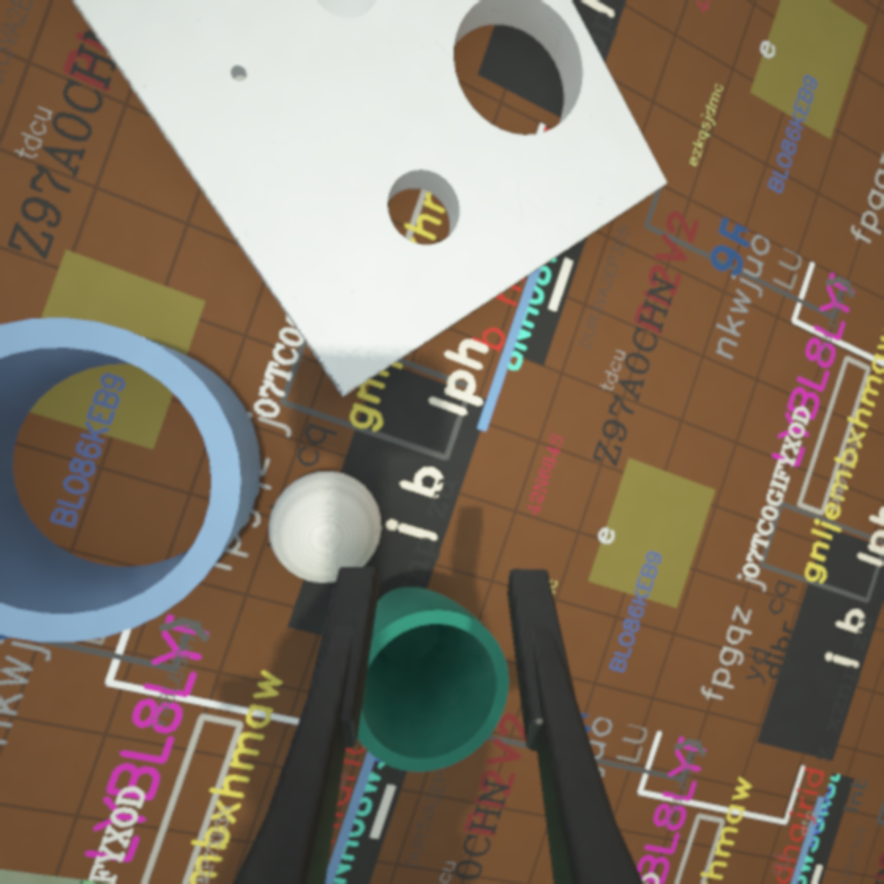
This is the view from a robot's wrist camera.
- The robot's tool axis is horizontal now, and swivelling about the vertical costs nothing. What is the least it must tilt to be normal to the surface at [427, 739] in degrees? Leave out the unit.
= 4
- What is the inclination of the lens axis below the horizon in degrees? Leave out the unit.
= 77
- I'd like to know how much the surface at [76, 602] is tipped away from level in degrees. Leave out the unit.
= 90
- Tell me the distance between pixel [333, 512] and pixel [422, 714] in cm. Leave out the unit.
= 8
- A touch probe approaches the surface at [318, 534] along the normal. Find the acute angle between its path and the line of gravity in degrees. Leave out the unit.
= 9
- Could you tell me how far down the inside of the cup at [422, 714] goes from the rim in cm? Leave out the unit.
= 5
